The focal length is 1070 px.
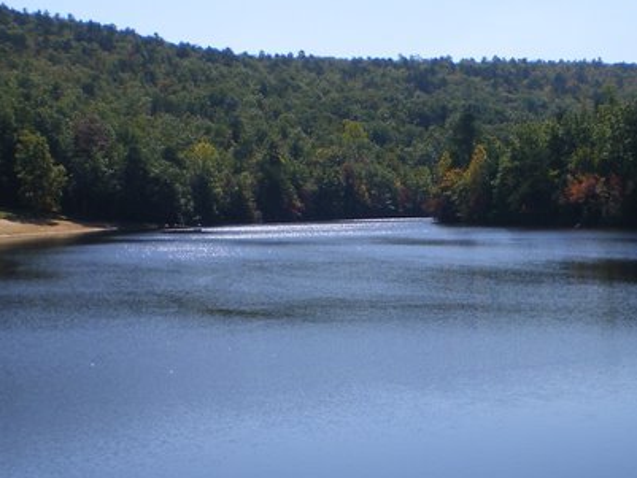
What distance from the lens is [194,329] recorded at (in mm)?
41597

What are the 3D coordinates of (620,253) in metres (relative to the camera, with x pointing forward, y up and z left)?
(76.46, -1.04, -21.78)

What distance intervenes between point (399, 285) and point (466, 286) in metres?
3.82

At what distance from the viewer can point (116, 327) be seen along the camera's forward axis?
138 ft

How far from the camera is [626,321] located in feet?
135

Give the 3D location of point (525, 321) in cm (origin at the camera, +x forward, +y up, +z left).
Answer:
(4243, -331, -826)

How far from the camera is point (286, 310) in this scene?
47308mm

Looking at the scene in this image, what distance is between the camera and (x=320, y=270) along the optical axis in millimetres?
68793

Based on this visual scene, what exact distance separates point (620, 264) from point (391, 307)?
81.5 ft

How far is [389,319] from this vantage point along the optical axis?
43748 mm

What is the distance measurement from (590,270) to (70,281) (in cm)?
2996

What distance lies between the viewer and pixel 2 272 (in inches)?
2581

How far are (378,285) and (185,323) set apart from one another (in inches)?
666

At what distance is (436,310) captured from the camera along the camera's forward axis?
46472 millimetres

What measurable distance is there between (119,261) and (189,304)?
91.0 ft

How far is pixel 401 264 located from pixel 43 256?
1069 inches

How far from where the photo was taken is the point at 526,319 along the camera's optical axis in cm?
4290

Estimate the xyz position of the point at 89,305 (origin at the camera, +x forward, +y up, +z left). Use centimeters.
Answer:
(4858, -302, 1025)
